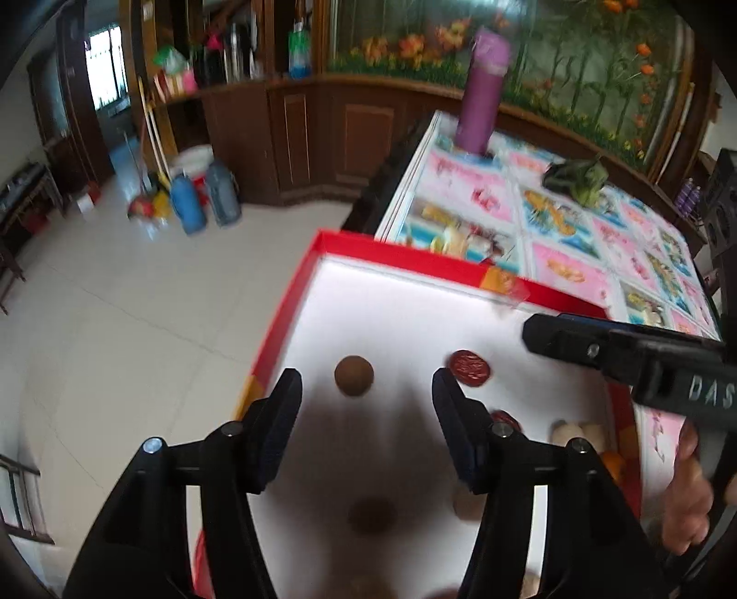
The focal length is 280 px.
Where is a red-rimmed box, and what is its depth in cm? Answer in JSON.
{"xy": [417, 258], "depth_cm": 19.1}
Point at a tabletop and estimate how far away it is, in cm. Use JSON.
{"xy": [576, 231], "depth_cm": 30.0}
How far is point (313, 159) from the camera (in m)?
1.289
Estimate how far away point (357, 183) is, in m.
1.377
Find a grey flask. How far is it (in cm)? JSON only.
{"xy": [224, 194], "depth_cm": 121.3}
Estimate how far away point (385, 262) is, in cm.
19.8
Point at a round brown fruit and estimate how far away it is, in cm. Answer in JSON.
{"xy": [353, 376], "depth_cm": 14.0}
